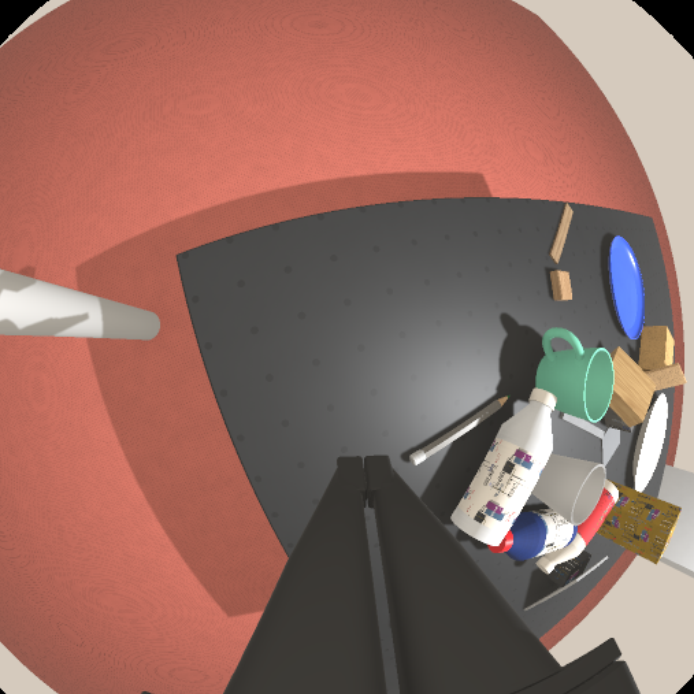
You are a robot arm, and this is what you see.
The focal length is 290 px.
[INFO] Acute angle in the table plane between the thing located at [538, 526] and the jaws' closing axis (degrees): 16
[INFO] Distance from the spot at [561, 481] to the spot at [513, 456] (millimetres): 82
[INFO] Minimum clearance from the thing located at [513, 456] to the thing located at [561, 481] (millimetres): 26
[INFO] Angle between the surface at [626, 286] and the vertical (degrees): 90
